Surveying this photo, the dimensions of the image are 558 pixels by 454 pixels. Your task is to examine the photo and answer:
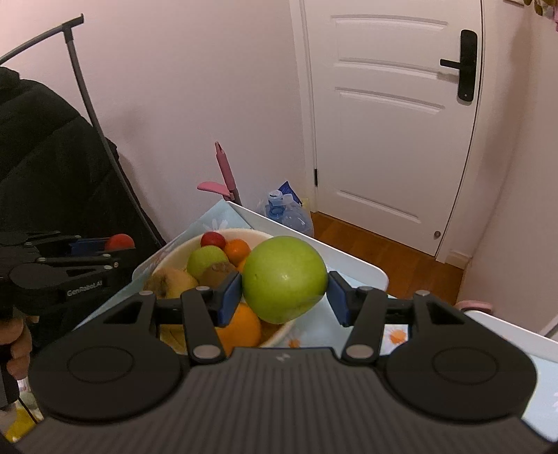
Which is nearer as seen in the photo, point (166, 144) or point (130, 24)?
point (130, 24)

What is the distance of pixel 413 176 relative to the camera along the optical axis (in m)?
1.082

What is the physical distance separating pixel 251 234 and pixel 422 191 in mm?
1022

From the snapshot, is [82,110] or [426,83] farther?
[426,83]

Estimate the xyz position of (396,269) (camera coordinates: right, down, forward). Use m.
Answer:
(0.592, 0.282, 1.232)

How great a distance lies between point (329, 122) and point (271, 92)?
0.333 m

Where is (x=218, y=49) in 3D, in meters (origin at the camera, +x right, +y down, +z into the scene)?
(-0.223, -0.592, 0.776)

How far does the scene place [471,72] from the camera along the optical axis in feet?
2.114

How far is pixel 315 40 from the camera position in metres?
0.987

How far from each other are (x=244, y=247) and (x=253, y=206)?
904mm

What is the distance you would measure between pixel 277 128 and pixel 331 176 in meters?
0.417

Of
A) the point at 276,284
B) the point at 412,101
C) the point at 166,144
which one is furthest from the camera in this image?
the point at 412,101

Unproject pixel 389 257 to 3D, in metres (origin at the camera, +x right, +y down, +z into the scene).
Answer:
(0.579, 0.231, 1.294)

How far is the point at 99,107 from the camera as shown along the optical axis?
0.547 metres

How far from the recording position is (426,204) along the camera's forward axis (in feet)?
3.647

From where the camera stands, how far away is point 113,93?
1.851 feet

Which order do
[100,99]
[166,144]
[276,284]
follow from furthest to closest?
[166,144]
[100,99]
[276,284]

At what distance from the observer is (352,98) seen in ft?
3.483

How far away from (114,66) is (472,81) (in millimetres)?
1174

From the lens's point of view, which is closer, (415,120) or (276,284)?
(276,284)

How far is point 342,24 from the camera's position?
0.866 meters

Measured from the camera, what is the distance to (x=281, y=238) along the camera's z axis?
0.475ft

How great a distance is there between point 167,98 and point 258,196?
655 mm
